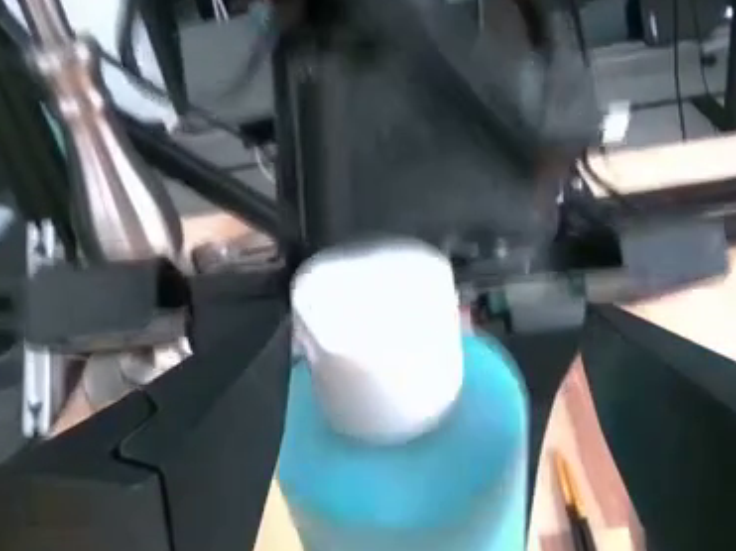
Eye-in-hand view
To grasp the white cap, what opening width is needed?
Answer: 2.5cm
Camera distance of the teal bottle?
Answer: 10.5cm
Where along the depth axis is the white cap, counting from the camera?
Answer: 10.6cm
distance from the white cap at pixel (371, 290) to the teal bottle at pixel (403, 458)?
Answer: 2.8cm
